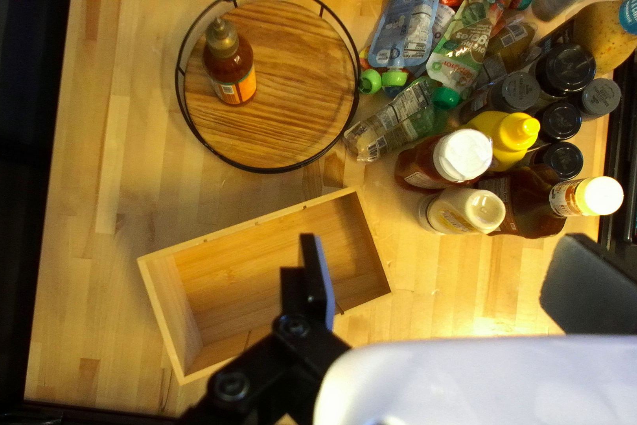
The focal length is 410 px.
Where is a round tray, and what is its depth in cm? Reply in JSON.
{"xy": [270, 135], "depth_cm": 55.1}
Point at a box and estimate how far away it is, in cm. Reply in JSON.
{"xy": [213, 275], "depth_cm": 56.2}
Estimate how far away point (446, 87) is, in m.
0.514
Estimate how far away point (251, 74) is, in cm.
47.2
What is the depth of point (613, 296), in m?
0.121
